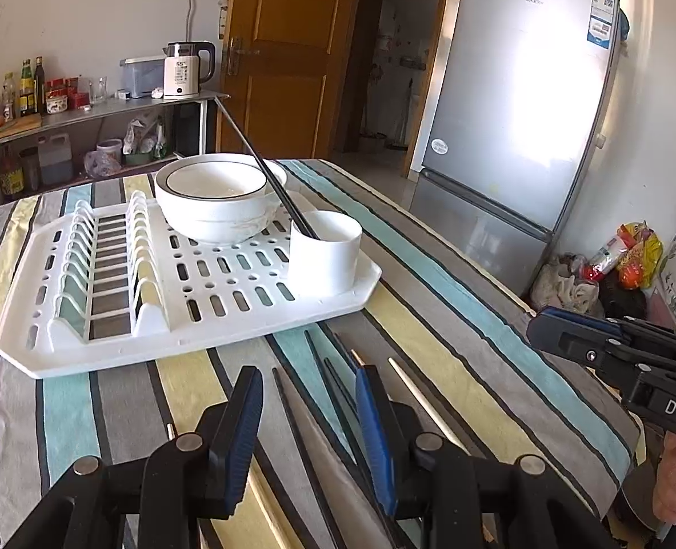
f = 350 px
the surface at (407, 22) depth (from camera) - 9.9 feet.
more remote of the surface at (179, 64) and the surface at (344, 496) - The surface at (179, 64).
the surface at (276, 45) camera distance - 4.6 feet.
farthest of the surface at (315, 113) and the surface at (271, 108) - The surface at (315, 113).
